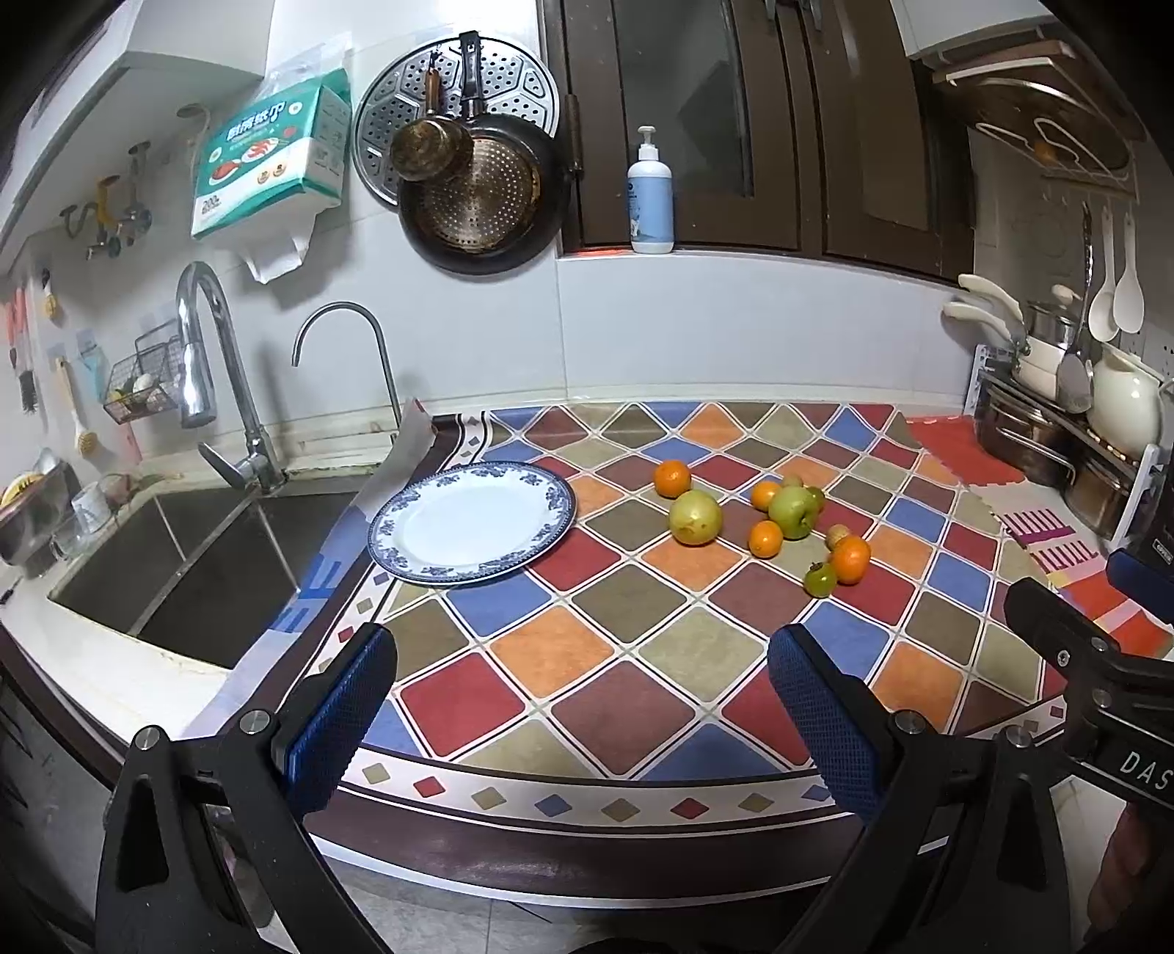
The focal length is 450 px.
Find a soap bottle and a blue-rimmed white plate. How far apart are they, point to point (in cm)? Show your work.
Soap bottle: pixel (650, 180), depth ≈ 47.3 cm
Blue-rimmed white plate: pixel (475, 521), depth ≈ 46.0 cm
Offset across the image ≈ 47.8 cm
Depth offset = 47.3 - 46.0 = 1.3 cm
Straight-line distance = √(offset across the image² + depth offset²) = √(47.8² + 1.3²) = 47.8 cm
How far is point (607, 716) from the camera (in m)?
0.261
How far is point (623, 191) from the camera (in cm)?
53.4
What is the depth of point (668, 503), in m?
0.467
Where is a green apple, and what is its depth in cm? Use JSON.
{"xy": [789, 511], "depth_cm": 38.1}
